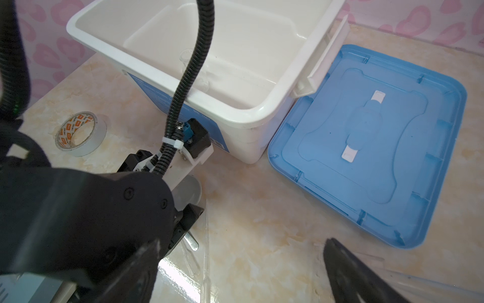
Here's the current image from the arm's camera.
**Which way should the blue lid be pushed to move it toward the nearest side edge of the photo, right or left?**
right

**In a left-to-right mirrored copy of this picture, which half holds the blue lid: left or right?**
left

